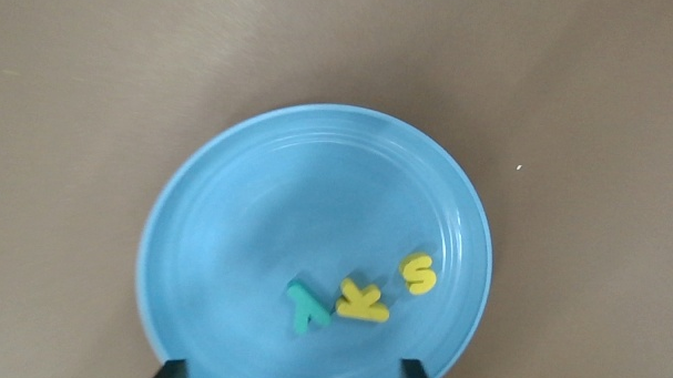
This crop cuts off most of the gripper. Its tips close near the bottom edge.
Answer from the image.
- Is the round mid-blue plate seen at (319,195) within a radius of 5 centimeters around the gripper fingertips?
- No
